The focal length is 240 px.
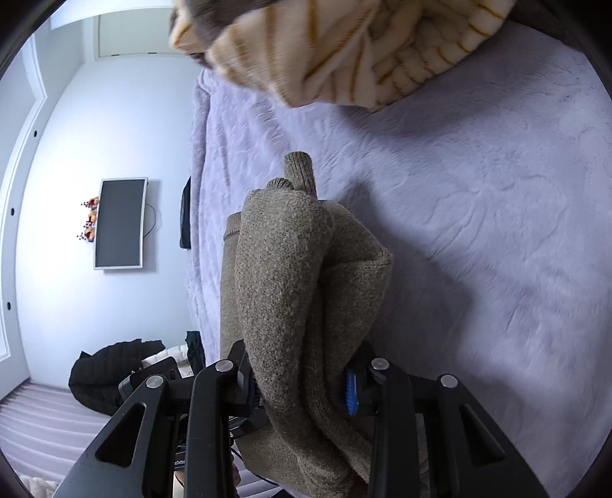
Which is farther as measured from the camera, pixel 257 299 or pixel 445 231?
pixel 445 231

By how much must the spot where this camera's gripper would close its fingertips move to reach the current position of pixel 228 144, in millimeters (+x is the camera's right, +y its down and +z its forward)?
(-142, -267, 278)

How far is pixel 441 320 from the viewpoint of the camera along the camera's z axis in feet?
0.34

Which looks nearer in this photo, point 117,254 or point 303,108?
point 303,108

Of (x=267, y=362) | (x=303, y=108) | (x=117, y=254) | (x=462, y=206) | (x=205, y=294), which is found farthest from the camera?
(x=117, y=254)

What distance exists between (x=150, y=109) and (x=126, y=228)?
1.01 m

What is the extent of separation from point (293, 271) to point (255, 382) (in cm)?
4.0

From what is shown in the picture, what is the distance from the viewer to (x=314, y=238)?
80mm

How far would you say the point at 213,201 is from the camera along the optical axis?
509 mm

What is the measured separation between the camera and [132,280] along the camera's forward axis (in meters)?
1.26

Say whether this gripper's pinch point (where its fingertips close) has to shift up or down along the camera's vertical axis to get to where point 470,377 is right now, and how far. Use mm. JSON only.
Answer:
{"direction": "down", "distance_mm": 22}

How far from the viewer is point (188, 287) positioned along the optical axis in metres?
0.88

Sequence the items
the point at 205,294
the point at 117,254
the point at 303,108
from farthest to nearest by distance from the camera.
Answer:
1. the point at 117,254
2. the point at 205,294
3. the point at 303,108

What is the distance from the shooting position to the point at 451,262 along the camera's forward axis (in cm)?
9.8

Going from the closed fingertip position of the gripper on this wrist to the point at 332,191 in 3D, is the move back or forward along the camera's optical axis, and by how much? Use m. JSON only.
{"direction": "forward", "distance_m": 0.045}

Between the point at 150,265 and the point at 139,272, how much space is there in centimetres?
9.3

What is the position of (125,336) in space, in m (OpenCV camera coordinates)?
(-1.149, 0.501, 1.172)

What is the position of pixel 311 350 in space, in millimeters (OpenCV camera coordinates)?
(4, 30, 76)

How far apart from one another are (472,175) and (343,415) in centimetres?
11.8

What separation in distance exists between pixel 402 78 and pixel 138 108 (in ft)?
6.92

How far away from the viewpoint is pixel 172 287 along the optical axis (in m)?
1.39

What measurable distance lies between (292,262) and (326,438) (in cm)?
7.0

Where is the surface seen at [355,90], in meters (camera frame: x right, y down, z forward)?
(0.033, -0.099, 0.107)

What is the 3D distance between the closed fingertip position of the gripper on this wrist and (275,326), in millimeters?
61

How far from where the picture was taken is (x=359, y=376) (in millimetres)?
68

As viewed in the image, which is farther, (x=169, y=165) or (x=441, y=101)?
(x=169, y=165)

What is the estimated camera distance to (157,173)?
4.502ft
